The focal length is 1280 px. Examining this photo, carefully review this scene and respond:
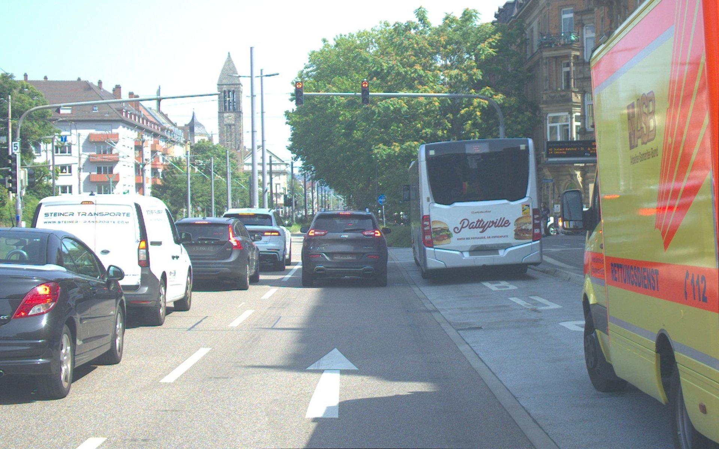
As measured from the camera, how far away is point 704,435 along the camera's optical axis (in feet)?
23.3

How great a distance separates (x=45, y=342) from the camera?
10.1 meters

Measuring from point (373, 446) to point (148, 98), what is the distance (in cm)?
3667

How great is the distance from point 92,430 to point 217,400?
1.67 meters

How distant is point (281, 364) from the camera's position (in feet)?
42.9

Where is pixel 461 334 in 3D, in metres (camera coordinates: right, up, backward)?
(1.33, -1.46, -16.43)

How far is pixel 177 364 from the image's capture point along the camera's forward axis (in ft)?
42.8

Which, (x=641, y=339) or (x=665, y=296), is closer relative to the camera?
(x=665, y=296)

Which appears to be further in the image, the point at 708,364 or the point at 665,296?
the point at 665,296

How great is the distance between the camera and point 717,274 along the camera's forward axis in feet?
18.9

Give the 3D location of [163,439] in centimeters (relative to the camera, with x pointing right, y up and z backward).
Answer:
(-131, -148, -870)

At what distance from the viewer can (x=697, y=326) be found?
622cm

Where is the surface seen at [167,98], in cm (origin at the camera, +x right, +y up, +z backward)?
(-651, 413, -4409)

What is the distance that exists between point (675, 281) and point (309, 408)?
12.9ft

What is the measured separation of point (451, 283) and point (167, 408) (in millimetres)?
17693

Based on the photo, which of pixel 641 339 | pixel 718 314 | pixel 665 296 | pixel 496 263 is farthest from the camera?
pixel 496 263

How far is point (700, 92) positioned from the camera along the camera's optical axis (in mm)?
6014

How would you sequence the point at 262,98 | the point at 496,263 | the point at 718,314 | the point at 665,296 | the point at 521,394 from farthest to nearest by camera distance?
1. the point at 262,98
2. the point at 496,263
3. the point at 521,394
4. the point at 665,296
5. the point at 718,314

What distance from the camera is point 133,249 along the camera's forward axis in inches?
669

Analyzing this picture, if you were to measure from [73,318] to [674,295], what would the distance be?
201 inches

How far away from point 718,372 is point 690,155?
1024 mm

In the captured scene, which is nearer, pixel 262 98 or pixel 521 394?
pixel 521 394

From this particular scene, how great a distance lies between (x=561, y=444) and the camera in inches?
339
